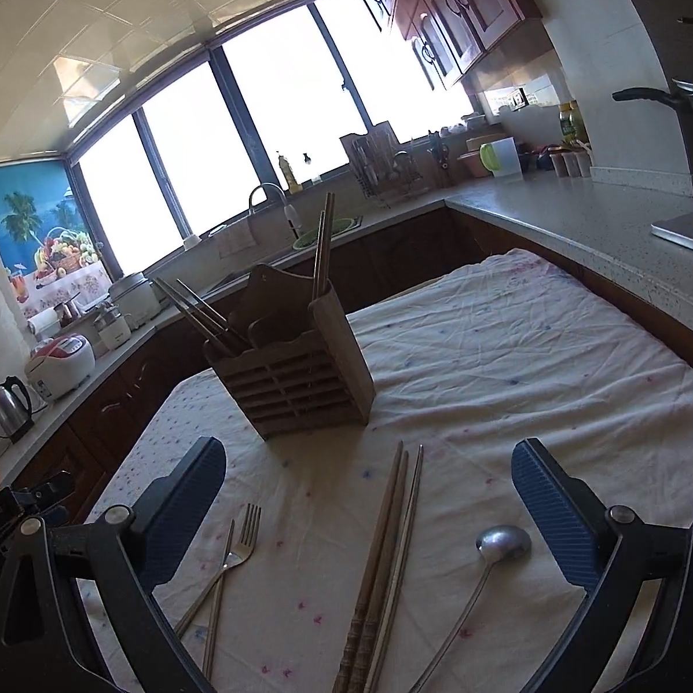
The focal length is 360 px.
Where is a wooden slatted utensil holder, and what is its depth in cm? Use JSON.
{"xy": [305, 375], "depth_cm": 35.2}
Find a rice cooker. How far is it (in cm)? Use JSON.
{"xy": [63, 362], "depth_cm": 99.3}
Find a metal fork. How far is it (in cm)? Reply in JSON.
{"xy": [241, 550], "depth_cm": 26.0}
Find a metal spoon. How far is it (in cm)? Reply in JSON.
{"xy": [501, 542], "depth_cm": 18.8}
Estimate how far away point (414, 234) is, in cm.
133.5
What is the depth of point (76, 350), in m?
1.065
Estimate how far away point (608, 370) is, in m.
0.276
